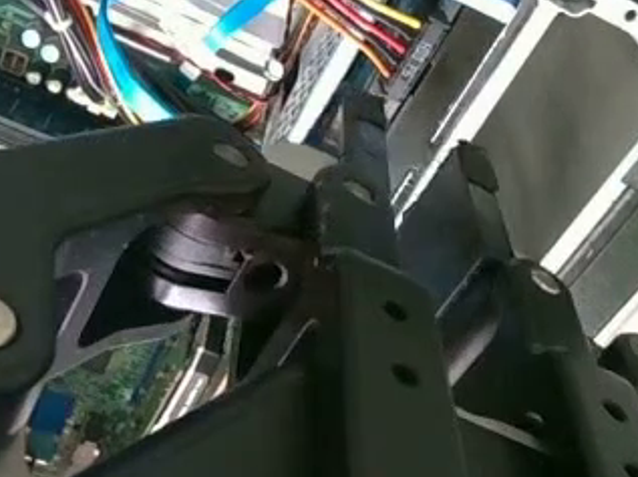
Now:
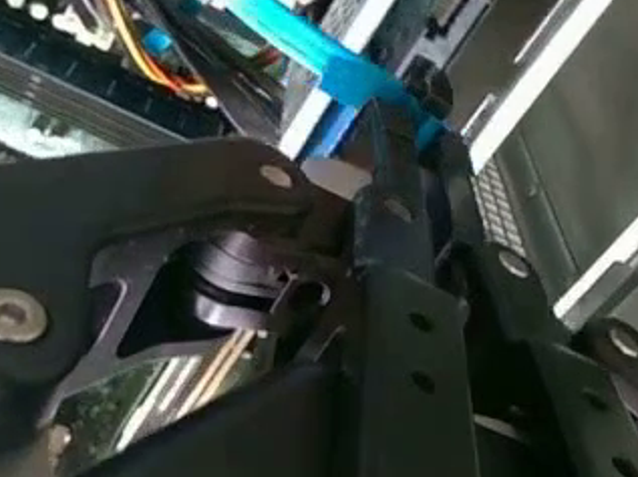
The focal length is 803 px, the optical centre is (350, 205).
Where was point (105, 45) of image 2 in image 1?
[112, 114]
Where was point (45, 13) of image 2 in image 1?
[59, 87]
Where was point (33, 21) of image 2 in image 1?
[49, 94]
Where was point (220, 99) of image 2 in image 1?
hidden
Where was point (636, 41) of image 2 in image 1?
[566, 96]
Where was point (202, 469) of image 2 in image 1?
on the gripper
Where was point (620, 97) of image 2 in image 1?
[553, 146]
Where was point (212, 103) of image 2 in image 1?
hidden
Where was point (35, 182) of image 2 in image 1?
on the gripper
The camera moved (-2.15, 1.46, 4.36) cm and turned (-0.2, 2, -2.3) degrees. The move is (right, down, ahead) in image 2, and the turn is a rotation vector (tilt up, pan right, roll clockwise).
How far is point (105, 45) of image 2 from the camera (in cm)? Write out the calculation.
Same point in image 1: (112, 114)
Lens distortion: small
Corrected for the turn = (112, 114) rotated by (0.2, -2, 2.3) degrees = (85, 100)
Shift in y = 100 - 45 = 55 px
Pixels from centre = 100 - 205 = -105 px
Depth = (focal length * move down - pixels from centre * move ahead) / shift = (803 * 1.46 - (-105) * 4.36) / 55 = (1172.38 - (-457.8)) / 55 = 1630.18 / 55 = 29.6 cm
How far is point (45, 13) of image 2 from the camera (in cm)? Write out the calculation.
Same point in image 1: (59, 87)
Lens distortion: small
Corrected for the turn = (59, 87) rotated by (0.2, -2, 2.3) degrees = (32, 70)
Shift in y = 70 - 13 = 57 px
Pixels from centre = 70 - 205 = -135 px
Depth = (focal length * move down - pixels from centre * move ahead) / shift = (803 * 1.46 - (-135) * 4.36) / 57 = (1172.38 - (-588.6)) / 57 = 1760.98 / 57 = 30.9 cm
